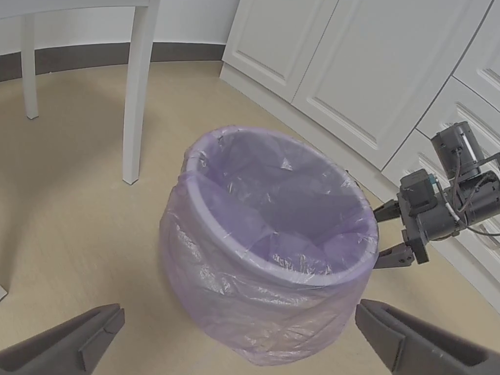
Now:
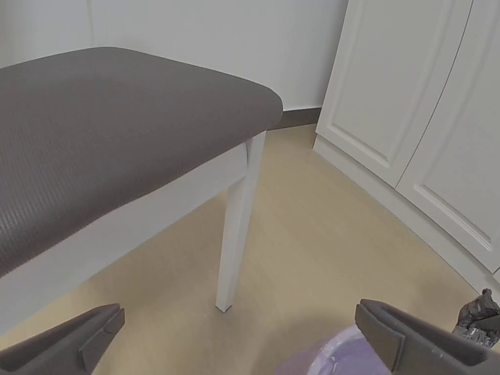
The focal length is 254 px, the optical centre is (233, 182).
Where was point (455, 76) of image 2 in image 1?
[342, 3]
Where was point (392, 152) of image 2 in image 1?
[287, 71]
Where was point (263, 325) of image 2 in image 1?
[168, 194]
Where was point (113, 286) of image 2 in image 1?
[23, 170]
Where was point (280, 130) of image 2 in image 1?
[191, 62]
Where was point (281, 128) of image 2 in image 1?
[192, 61]
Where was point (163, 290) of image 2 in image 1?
[72, 169]
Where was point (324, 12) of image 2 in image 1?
out of view
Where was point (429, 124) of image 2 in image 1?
[319, 43]
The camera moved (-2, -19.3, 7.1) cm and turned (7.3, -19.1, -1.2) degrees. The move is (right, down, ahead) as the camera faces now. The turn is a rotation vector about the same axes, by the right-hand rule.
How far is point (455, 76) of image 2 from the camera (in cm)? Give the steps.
In image 1: (342, 3)
Lens distortion: too large to triangulate
Estimated depth ≈ 49.0 cm
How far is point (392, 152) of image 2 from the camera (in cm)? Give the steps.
In image 1: (287, 71)
Lens distortion: too large to triangulate
Estimated depth ≈ 72.4 cm
